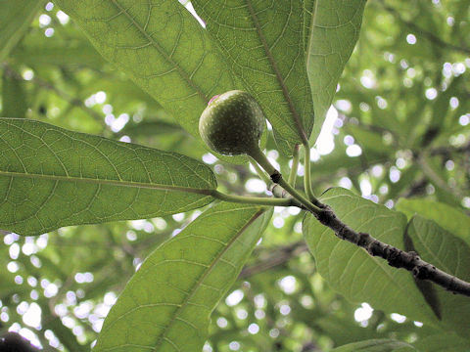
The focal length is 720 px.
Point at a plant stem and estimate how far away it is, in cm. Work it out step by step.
Location: (252, 199)
Edge pixels: (211, 195), (293, 203)
Apparent size = √((293 - 211)² + (203 - 195)²) = 82 px
Actual size ≈ 2.8 cm
Depth = focal length × actual size / apparent size = 720 × 2.8 / 82 = 24.6 cm
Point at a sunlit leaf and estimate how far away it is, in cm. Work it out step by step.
Location: (359, 263)
Edge pixels: (321, 197), (420, 321)
Apparent size = √((420 - 321)² + (321 - 197)²) = 159 px
Actual size ≈ 6.1 cm
Depth = focal length × actual size / apparent size = 720 × 6.1 / 159 = 27.6 cm
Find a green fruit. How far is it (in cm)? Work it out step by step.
Location: (232, 123)
Edge pixels: (211, 148), (254, 98)
Apparent size = √((254 - 211)² + (148 - 98)²) = 66 px
Actual size ≈ 2.1 cm
Depth = focal length × actual size / apparent size = 720 × 2.1 / 66 = 22.9 cm
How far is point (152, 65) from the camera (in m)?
0.244
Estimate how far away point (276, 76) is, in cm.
24.0
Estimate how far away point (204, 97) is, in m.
0.253
